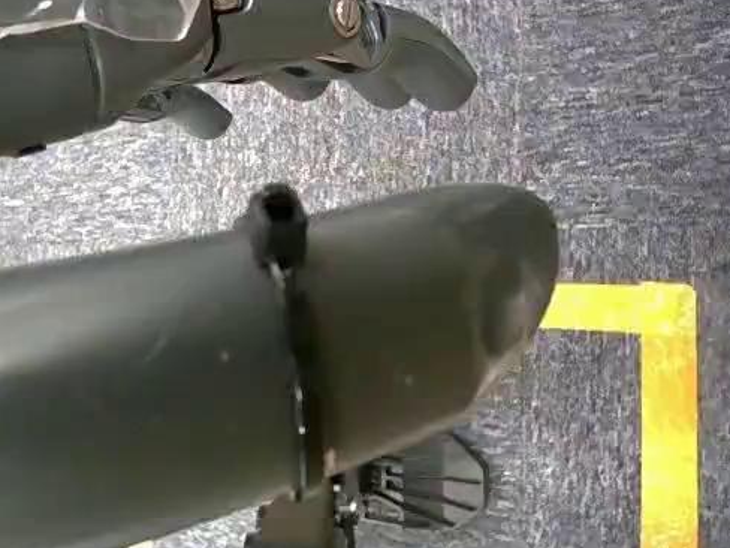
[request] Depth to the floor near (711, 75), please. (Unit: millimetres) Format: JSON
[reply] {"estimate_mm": 618}
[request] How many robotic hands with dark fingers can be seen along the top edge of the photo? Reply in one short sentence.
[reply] There is one robotic hand along the top edge.
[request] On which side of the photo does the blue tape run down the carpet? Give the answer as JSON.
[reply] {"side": "right", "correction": "the tape is yellow, not blue"}
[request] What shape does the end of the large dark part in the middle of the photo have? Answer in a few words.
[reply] Rounded and blunt
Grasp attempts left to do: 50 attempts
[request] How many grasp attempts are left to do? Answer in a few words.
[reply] 50 attempts
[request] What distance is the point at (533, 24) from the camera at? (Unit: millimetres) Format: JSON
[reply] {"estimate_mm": 692}
